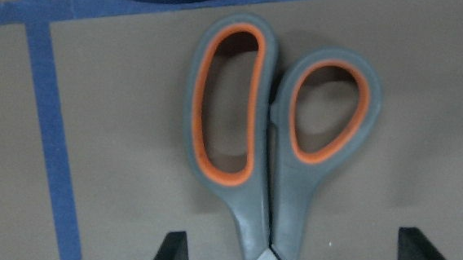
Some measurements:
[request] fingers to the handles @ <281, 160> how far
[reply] 0.036 meters.
